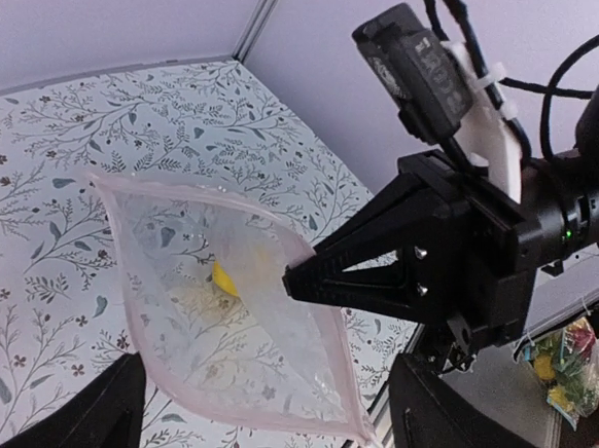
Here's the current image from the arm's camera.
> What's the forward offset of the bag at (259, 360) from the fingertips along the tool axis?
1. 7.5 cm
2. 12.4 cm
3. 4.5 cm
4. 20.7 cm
4. 20.7 cm
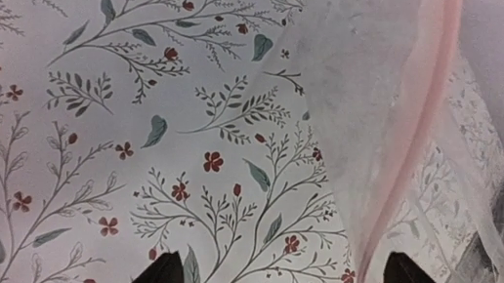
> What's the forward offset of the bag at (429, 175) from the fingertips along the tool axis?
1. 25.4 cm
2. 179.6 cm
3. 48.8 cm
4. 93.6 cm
1. 25.4 cm
